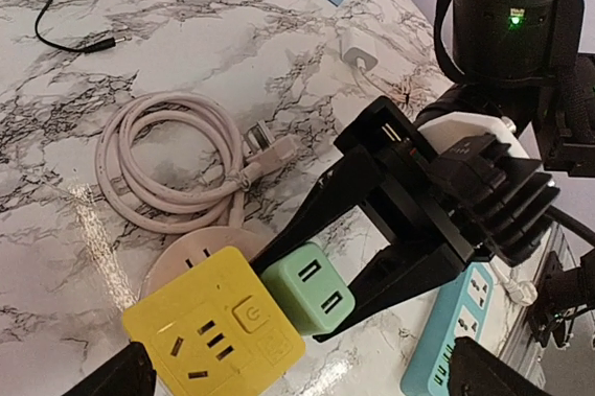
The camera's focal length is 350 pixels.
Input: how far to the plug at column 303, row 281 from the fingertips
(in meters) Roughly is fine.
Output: 0.06 meters
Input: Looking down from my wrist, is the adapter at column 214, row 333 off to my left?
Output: yep
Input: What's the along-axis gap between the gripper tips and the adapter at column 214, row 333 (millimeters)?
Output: 29 millimeters
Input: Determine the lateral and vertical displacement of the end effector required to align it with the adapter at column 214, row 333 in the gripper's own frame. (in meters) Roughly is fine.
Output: left 0.03 meters and down 0.02 meters
